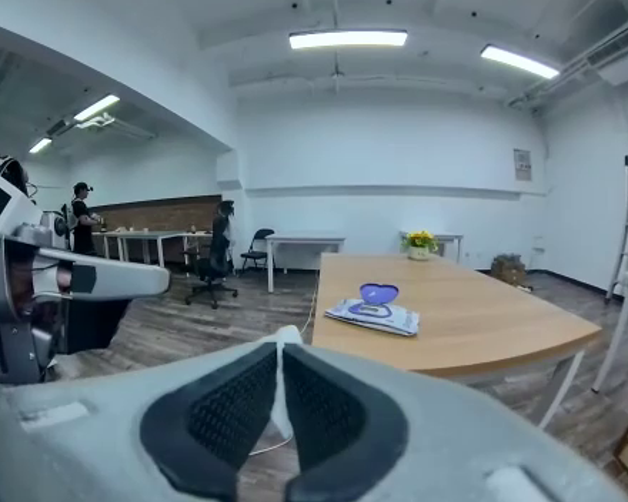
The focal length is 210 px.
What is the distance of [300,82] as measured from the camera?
2.699m

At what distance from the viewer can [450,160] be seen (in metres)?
3.042

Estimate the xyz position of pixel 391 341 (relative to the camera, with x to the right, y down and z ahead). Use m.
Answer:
(0.168, 0.192, 0.439)

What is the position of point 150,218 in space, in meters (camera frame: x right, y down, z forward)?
(-3.251, -0.612, 3.533)

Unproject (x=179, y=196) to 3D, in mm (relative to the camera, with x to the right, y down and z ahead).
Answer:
(-2479, -1005, 3416)

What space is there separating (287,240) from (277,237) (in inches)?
5.66

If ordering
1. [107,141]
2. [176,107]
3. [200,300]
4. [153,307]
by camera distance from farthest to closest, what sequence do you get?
[107,141] → [200,300] → [153,307] → [176,107]

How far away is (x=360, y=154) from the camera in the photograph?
3.136 m

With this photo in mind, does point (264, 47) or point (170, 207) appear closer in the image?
point (264, 47)

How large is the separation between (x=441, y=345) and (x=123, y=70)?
8.064 feet

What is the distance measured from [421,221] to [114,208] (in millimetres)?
6139

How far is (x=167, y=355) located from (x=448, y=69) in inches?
189.81

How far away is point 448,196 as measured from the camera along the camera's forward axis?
3.208 meters

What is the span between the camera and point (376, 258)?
52.18 inches

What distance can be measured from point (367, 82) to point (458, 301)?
3519mm

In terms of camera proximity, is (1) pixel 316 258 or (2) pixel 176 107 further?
(1) pixel 316 258

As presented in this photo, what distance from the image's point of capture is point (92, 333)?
0.116m

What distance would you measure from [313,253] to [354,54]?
307.6 cm

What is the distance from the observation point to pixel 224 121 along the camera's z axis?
8.679 ft

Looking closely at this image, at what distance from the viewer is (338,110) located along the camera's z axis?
3011 mm

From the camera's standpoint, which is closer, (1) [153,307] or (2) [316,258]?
(1) [153,307]

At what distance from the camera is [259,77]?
2.579m

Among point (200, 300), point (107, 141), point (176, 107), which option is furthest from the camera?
point (107, 141)
